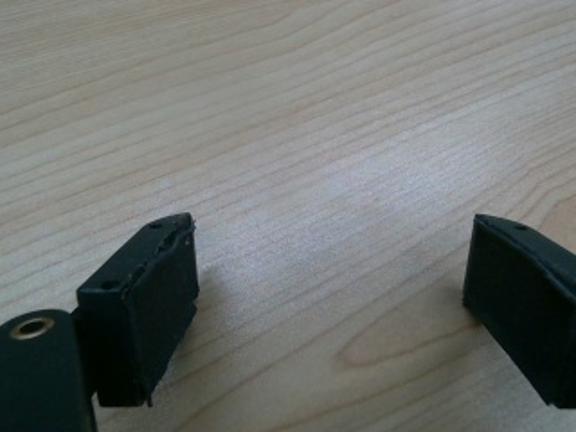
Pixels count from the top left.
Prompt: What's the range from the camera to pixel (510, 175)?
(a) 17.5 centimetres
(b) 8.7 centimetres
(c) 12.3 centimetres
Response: (c) 12.3 centimetres

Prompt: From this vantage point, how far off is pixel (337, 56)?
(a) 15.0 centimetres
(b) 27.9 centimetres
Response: (a) 15.0 centimetres

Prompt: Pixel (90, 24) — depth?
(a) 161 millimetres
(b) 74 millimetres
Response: (a) 161 millimetres

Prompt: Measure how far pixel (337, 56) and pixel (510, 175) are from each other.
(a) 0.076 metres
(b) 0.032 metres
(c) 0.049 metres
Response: (a) 0.076 metres

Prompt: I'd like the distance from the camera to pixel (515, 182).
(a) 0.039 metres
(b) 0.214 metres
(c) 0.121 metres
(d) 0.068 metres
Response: (c) 0.121 metres

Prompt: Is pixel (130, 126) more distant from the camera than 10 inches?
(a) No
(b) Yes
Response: (a) No

